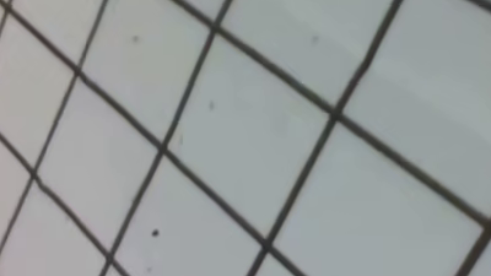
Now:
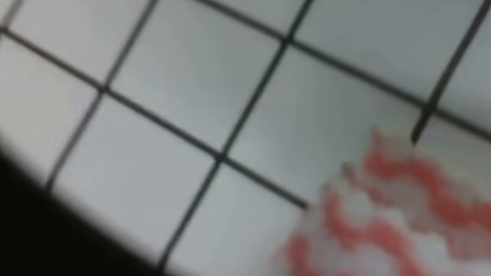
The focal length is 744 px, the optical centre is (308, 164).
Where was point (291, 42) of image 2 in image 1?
out of view
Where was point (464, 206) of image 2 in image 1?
out of view
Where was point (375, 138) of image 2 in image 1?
out of view
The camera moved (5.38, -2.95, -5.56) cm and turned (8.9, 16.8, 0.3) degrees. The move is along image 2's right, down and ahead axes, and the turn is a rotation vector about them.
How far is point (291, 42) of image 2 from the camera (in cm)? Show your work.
Same point in image 1: out of view, so can't triangulate
Depth by eye ~ 21.6 cm
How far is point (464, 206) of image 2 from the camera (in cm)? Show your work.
Same point in image 1: out of view, so can't triangulate
Depth by eye ~ 18.9 cm
